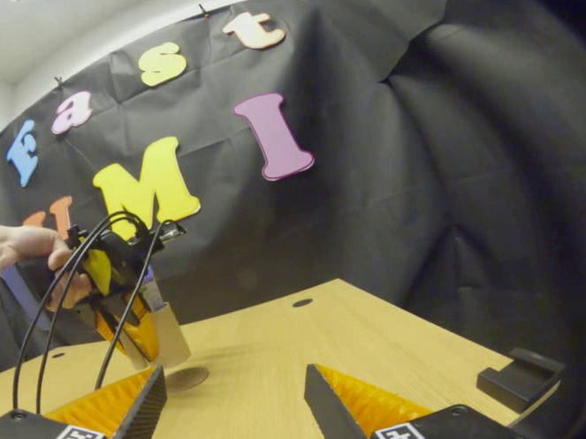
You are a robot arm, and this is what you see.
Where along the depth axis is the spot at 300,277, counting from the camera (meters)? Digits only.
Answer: 0.782
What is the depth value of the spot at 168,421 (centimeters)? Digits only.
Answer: 22.3
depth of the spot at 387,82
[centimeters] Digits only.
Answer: 78.0
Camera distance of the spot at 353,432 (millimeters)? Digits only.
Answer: 71
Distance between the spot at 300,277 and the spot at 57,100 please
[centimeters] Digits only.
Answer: 143.9
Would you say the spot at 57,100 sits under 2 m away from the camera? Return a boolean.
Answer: true
